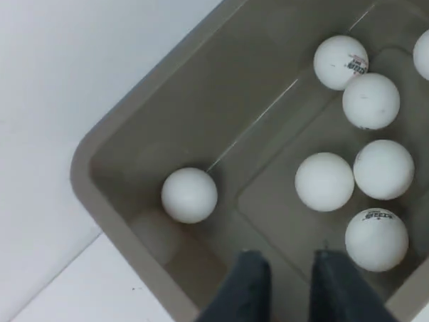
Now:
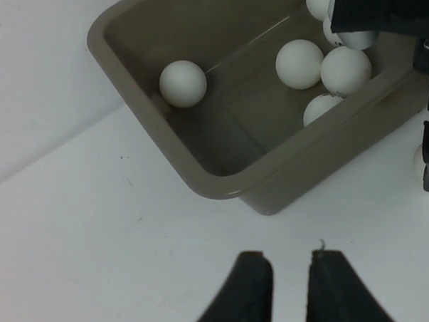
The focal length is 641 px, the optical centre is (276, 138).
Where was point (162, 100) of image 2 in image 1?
[167, 220]
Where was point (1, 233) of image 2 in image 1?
out of view
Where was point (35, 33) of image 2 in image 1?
[5, 188]
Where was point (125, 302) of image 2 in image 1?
out of view
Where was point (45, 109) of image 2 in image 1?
[31, 249]
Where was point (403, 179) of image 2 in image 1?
out of view
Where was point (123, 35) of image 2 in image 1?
[112, 163]
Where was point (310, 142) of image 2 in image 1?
out of view
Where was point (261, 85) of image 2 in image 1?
[281, 178]
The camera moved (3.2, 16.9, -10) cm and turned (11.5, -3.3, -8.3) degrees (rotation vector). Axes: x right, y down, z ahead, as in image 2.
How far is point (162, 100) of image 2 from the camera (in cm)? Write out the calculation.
Same point in image 1: (167, 220)
Lens distortion: small
Corrected for the turn = (167, 220) rotated by (-11.5, 3.3, 8.3) degrees = (180, 339)
Shift in y = 339 - 100 = 239 px
Pixels from centre = 339 - 138 = 201 px
Depth = (focal length · move down - pixels from centre · move ahead) / shift = (641 · 16.9 - 201 · (-10)) / 239 = (10832.9 - (-2010)) / 239 = 12842.9 / 239 = 53.7 cm
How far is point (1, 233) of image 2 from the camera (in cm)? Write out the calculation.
Same point in image 1: out of view, so can't triangulate
Estimated depth ≈ 52.4 cm
